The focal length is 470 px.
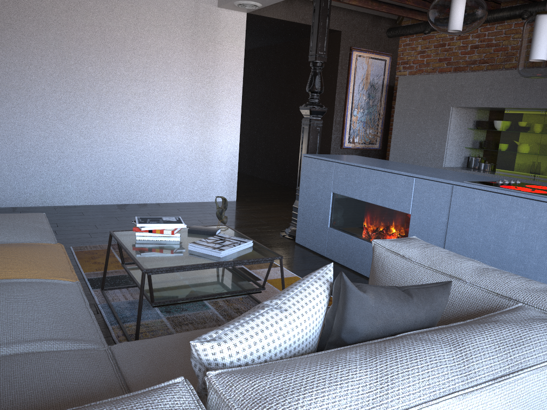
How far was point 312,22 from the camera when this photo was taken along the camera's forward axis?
4.39 metres

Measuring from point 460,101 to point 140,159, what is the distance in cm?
383

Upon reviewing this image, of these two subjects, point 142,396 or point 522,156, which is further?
point 522,156

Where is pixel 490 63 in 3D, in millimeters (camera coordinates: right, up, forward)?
(2726, 1819, 5946)

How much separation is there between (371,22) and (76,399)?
270 inches

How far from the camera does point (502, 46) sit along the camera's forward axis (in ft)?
19.0

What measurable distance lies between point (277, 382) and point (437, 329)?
533 millimetres

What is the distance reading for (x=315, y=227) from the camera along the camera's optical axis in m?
4.13

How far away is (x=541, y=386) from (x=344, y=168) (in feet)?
9.19

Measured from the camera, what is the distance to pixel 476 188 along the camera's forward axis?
2.73 meters

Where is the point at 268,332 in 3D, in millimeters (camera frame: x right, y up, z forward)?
(-10, -273, 1042)

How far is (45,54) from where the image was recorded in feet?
16.3

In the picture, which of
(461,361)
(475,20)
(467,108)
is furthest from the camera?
(467,108)

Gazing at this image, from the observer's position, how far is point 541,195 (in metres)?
2.45

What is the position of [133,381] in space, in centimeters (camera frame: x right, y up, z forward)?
(-40, -50, 136)

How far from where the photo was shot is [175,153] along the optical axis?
5.88 metres

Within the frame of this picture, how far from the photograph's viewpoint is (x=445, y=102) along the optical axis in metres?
5.70

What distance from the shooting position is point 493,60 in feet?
19.4

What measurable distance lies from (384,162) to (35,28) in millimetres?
3808

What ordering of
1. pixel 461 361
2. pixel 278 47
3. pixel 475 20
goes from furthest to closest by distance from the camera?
pixel 278 47
pixel 475 20
pixel 461 361

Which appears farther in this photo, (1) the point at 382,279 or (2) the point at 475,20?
(2) the point at 475,20

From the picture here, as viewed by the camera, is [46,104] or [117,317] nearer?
[117,317]

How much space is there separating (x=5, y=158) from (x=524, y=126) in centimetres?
560
